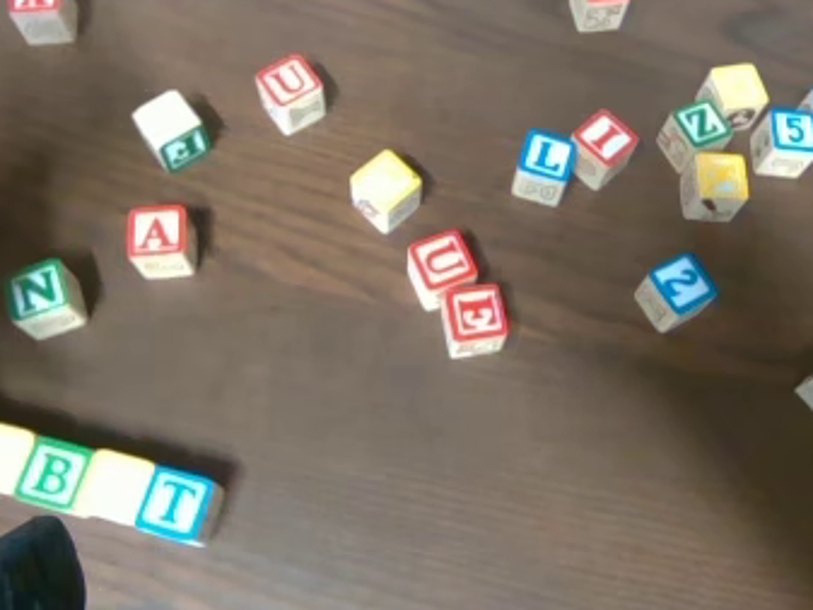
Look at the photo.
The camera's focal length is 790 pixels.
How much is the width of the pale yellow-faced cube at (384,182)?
3.9 cm

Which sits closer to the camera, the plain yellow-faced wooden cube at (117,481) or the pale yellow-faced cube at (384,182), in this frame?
the plain yellow-faced wooden cube

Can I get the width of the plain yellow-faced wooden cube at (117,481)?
2.9 cm

